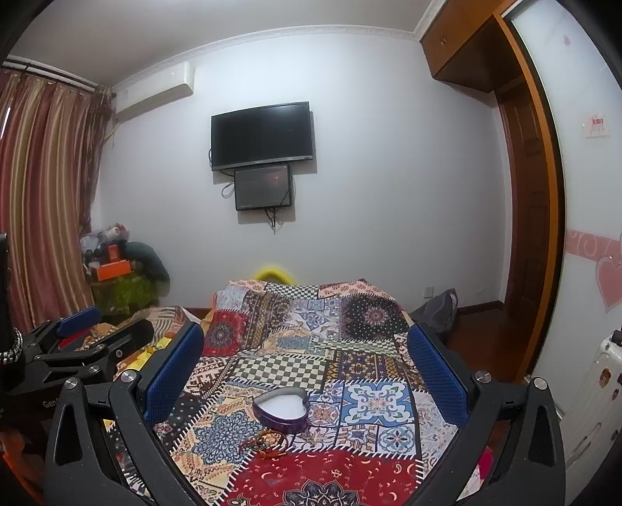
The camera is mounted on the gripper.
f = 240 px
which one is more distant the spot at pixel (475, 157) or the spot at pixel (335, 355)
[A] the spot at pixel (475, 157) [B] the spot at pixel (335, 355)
A
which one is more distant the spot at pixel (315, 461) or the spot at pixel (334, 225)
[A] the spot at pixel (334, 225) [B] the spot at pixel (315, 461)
A
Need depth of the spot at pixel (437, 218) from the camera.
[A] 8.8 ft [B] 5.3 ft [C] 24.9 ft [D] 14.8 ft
B
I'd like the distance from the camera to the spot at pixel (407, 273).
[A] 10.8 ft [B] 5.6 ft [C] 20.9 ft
B
